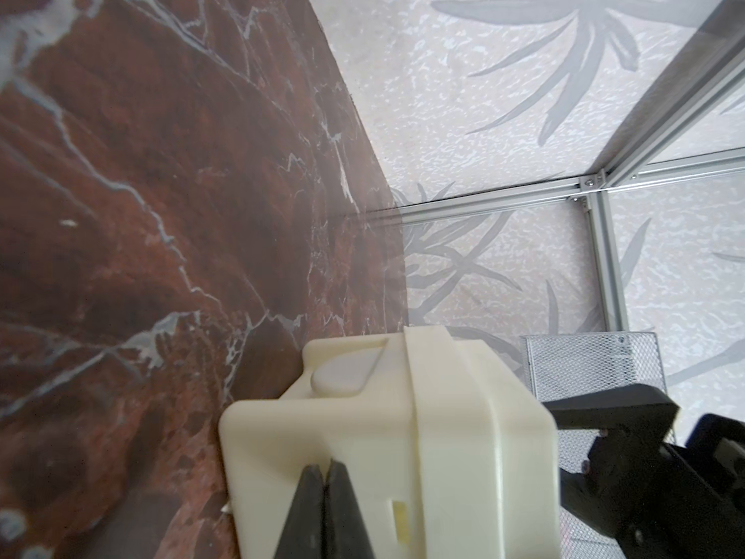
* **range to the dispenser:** 9cm
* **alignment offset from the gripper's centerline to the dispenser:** 2cm right and 1cm up
